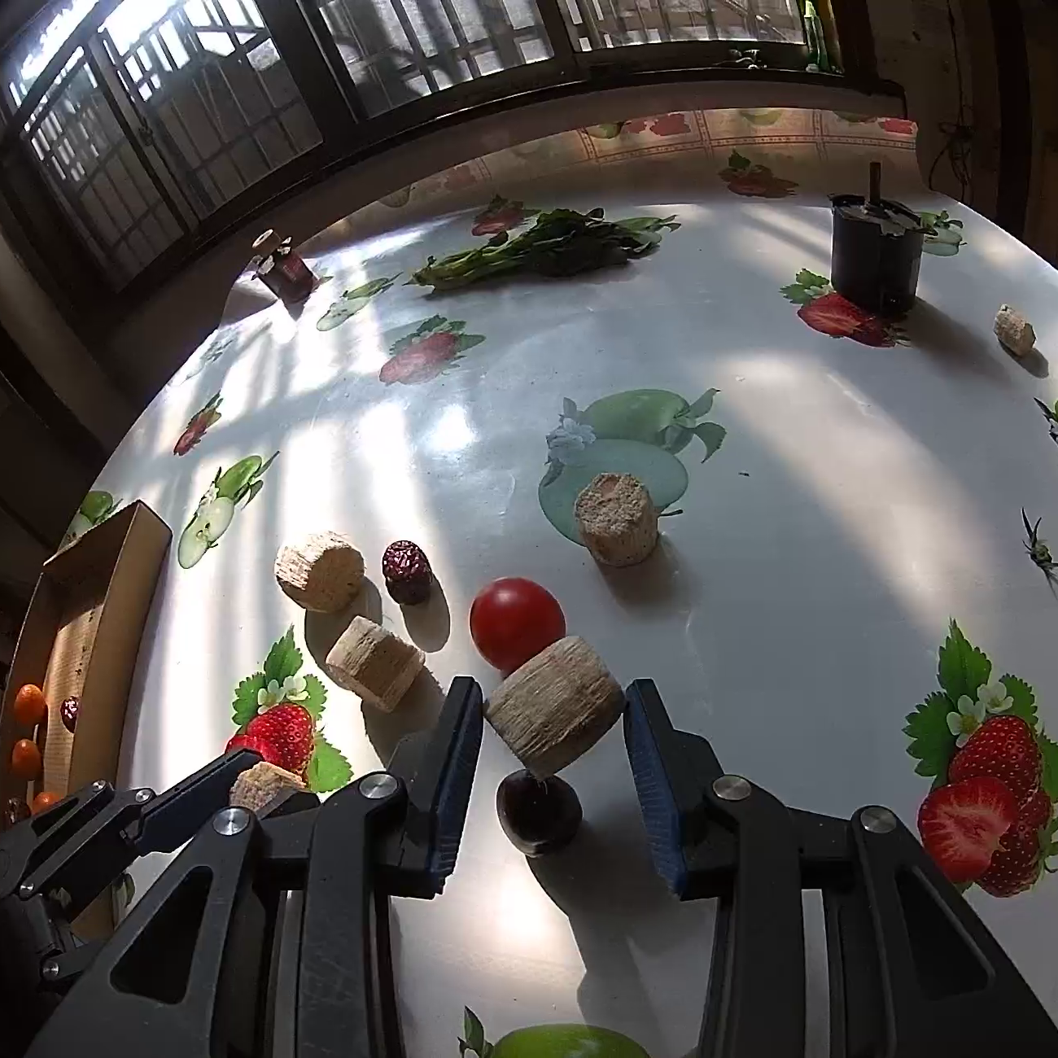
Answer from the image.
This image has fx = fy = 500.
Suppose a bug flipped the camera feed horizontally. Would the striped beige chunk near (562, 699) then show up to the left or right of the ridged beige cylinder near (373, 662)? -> Left.
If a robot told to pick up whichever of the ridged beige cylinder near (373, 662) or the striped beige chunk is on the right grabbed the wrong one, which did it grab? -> The ridged beige cylinder.
